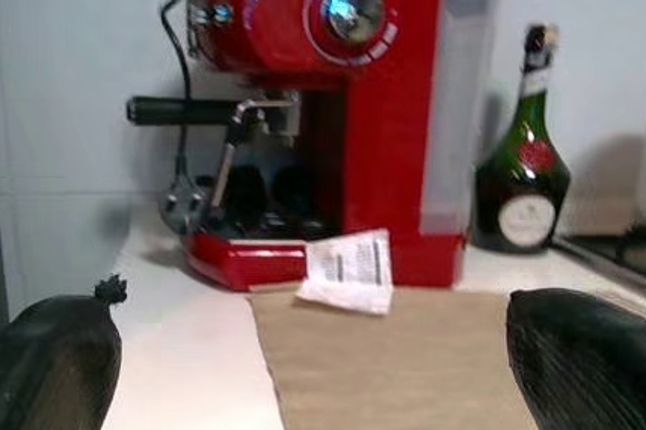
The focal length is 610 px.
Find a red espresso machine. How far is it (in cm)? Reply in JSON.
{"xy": [359, 47], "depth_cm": 48.1}
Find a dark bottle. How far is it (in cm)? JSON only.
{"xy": [524, 178], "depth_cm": 64.0}
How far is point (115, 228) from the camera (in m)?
0.728
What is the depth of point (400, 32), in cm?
48.2
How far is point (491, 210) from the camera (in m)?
0.664
